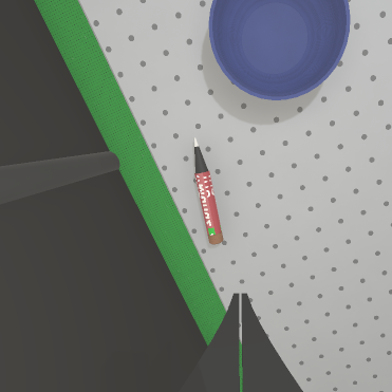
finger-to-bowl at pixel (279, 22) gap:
25 centimetres.
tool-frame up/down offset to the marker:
Up 2 centimetres.
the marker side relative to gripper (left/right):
Left.
